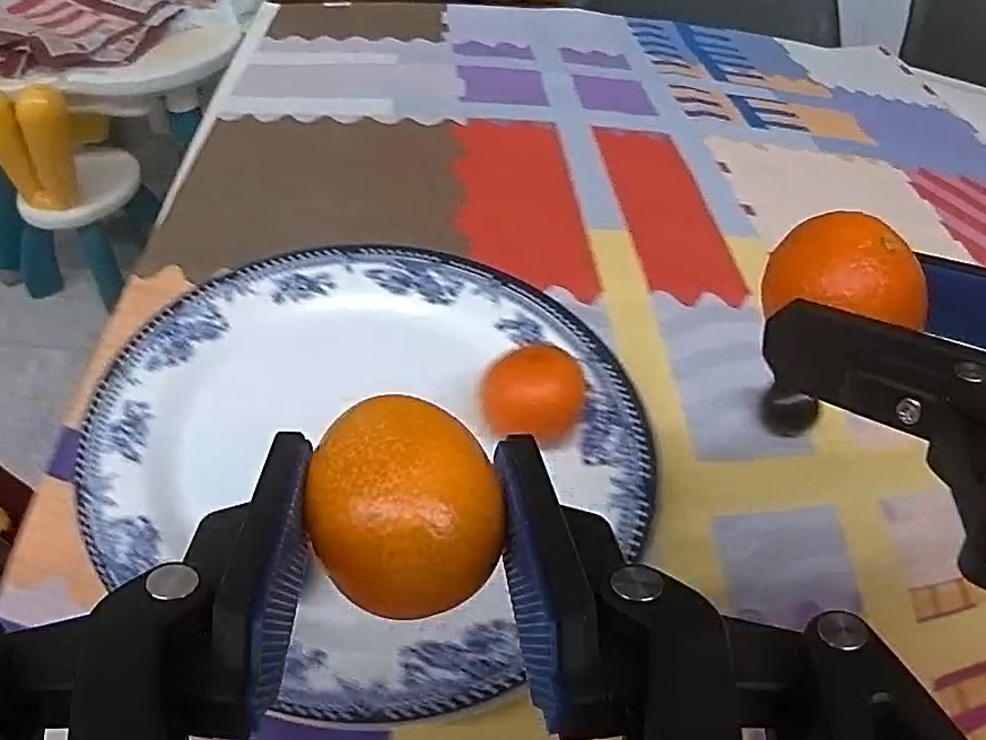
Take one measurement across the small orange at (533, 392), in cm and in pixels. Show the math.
Physical span: about 4.0 cm
Edges: (480, 383), (586, 402)
Span in the image = sqrt((586 - 480)^2 + (402 - 383)^2) = 108 px
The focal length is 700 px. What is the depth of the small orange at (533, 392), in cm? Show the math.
Distance = focal length * physical span / span in the image = 700 * 4.0 / 108 = 25.9 cm
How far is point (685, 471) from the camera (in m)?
0.253
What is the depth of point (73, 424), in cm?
25.2
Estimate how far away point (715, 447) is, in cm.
26.2
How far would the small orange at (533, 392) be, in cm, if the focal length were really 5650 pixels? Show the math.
Distance = focal length * physical span / span in the image = 5650 * 4.0 / 108 = 209.3 cm
